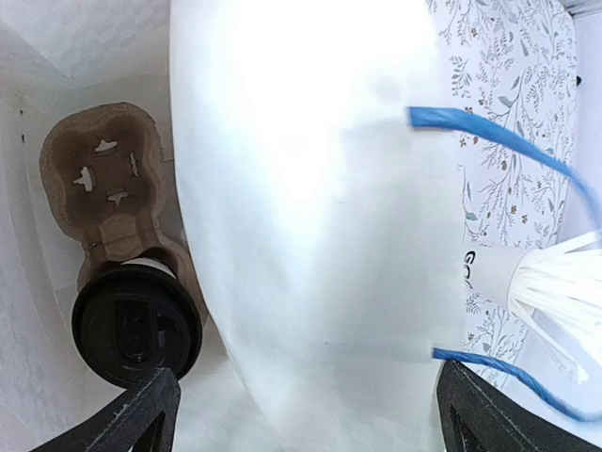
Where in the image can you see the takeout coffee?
(136, 325)

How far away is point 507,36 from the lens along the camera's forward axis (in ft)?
1.244

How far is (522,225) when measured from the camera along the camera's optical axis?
44.2 centimetres

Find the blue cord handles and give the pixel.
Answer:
[489,132]

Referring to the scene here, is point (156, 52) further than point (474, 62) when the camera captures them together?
No

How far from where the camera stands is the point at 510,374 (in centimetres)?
51.4

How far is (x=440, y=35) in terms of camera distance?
0.344 metres

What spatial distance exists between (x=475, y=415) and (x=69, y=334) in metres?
0.372

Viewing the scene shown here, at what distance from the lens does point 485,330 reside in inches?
17.90

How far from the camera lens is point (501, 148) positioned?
1.315ft

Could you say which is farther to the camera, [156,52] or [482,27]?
[482,27]

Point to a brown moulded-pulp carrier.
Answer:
[94,174]

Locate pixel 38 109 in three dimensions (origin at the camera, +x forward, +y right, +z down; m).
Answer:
(0.231, -0.264, -0.114)

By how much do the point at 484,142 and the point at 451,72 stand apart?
10.9 cm

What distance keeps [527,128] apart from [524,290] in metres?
0.274

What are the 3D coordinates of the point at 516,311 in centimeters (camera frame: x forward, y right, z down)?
(29.8, 24.3, 9.8)

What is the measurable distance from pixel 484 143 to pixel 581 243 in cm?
19.7

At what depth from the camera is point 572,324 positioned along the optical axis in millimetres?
257

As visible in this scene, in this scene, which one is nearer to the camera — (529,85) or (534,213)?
(529,85)

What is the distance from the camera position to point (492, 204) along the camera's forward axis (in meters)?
0.411
